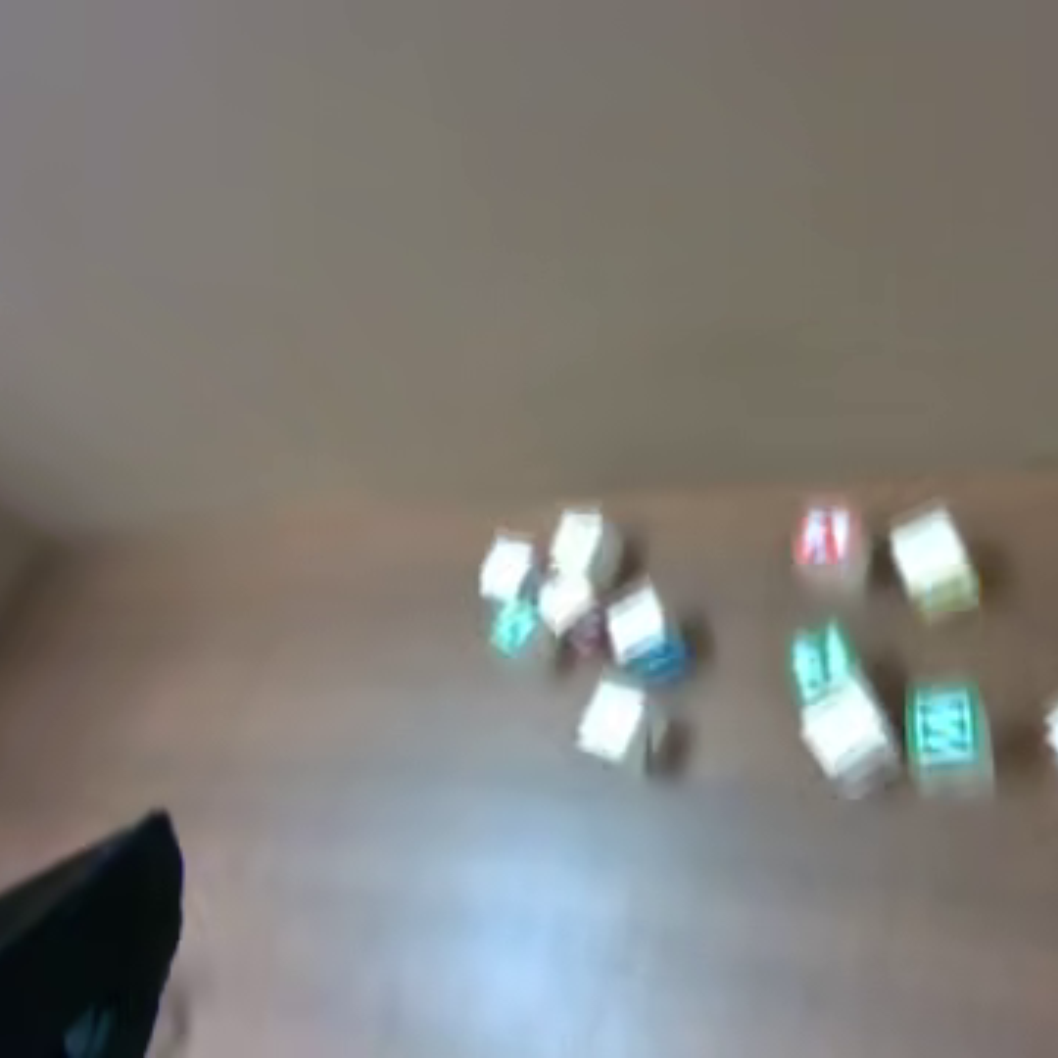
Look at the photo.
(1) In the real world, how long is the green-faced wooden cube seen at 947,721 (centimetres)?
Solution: 4.9 cm
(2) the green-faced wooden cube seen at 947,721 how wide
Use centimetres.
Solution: 3.1 cm
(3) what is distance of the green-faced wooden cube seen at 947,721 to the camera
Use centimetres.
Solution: 39.5 cm
